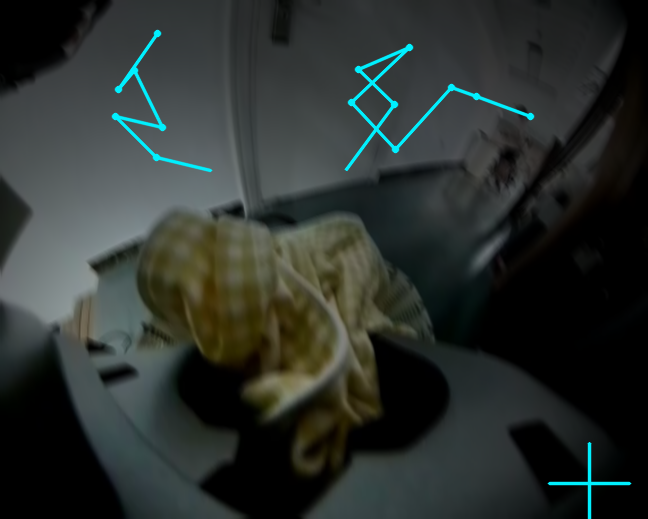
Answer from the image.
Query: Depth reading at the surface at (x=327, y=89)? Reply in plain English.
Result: The image puts the surface at (x=327, y=89) at a depth of 590 mm.
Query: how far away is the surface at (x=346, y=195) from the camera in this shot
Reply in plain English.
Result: From where the picture was taken, the surface at (x=346, y=195) is about 1121 mm away.
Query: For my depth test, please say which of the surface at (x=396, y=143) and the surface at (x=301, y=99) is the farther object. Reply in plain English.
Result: Measured from the camera, the farther of the surface at (x=396, y=143) and the surface at (x=301, y=99) is the surface at (x=396, y=143).
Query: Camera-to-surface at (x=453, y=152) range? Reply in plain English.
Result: In camera coordinates, the surface at (x=453, y=152) has a depth of 1962 mm.
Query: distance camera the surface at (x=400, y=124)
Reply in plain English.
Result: Judging by eye, the surface at (x=400, y=124) is 1014 mm from the camera.
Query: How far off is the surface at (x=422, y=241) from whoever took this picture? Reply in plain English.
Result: Seen from the camera, the surface at (x=422, y=241) lies at a depth of 1005 mm.
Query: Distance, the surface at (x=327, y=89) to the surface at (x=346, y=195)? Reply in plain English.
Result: The Euclidean distance from the surface at (x=327, y=89) to the surface at (x=346, y=195) measures 660 mm.
